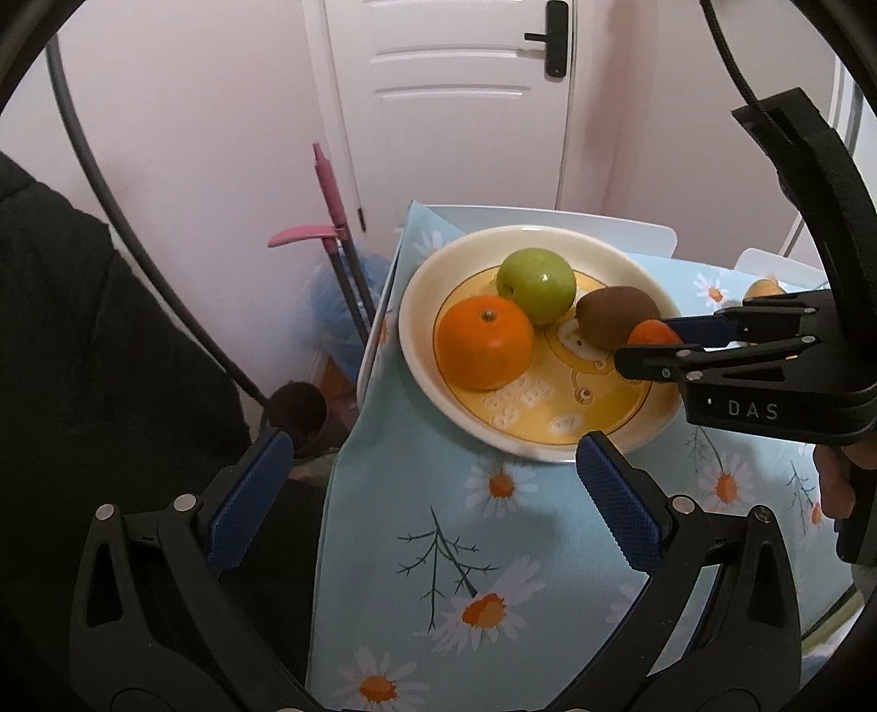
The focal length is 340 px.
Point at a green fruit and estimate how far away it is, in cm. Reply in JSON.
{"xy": [534, 277], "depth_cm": 20.2}
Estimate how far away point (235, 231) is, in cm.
63.1
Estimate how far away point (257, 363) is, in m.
0.757
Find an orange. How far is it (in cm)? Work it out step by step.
Pixel: (485, 337)
Opposite edges: (433, 343), (533, 343)
Size in pixels = 533 − 433 = 100 px
Physical size ≈ 5.7 cm
Distance = focal length × physical size ÷ size in pixels = 340 × 5.7 ÷ 100 = 19.4 cm
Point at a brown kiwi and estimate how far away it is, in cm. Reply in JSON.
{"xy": [607, 315], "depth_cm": 19.8}
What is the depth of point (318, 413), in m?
0.790
